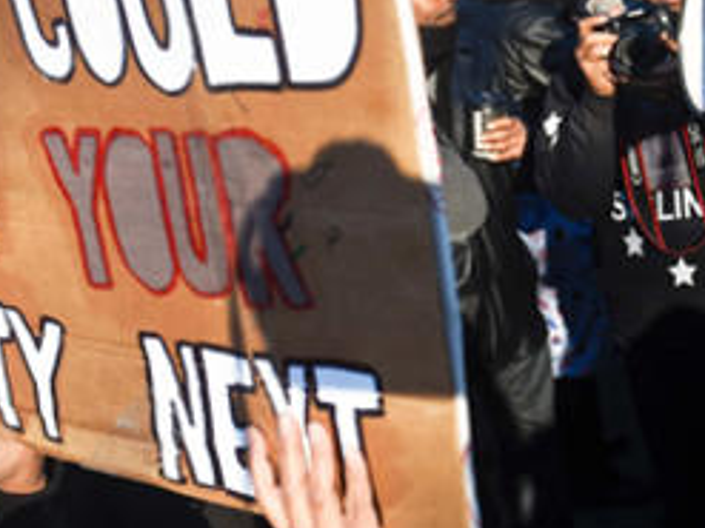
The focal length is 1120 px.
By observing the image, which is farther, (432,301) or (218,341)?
(218,341)

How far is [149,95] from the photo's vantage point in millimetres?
1624

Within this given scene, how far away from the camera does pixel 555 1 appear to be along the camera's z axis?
3680mm

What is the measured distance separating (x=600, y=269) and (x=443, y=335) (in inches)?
60.3

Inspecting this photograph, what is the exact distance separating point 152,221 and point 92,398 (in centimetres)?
37

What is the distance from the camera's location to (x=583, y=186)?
2700 millimetres

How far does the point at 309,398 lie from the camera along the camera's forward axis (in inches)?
62.0

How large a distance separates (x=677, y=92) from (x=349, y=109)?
4.52ft

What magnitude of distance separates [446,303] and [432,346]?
0.21ft

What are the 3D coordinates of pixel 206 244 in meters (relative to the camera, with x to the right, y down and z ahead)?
(-0.20, -0.03, 1.63)

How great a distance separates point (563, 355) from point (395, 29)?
2.56 m

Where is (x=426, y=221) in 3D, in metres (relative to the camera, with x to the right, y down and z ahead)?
(0.09, -0.05, 1.37)

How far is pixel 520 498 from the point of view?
3508 millimetres

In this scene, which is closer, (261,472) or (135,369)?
(261,472)

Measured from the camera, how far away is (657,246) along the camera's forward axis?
8.74ft

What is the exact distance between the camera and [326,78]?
140 centimetres

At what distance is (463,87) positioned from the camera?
132 inches

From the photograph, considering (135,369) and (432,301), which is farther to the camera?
(135,369)

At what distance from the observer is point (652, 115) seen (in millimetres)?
2634

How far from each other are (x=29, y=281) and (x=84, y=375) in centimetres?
18

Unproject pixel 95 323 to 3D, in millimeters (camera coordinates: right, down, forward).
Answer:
(-401, 95, 1849)
